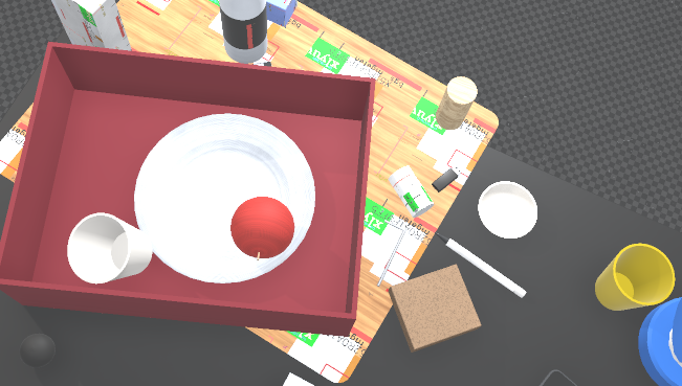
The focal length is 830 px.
> I'm trying to figure out how much farther back the spot at (545, 160) is than the spot at (151, 355). Any idea, in cm?
115.5 centimetres
> Find out if the bowl at pixel (507, 209) is farther than 60 centimetres from the camera
Return a boolean.
true
> How much extra depth does the spot at (393, 78) have over the spot at (2, 363), in cm?
16.2 centimetres
> Work out how far the cup at pixel (107, 249) is from the camera's viewpoint. I need it in cm.
102.6 centimetres
> Find the distance between the spot at (134, 211) and the camera. I need it in cm.
106.0 centimetres
> How much distance separates the camera from the spot at (564, 250), in cm?
108.8 centimetres
> What's the distance from my viewpoint to the spot at (83, 224), in cm?
97.1 centimetres
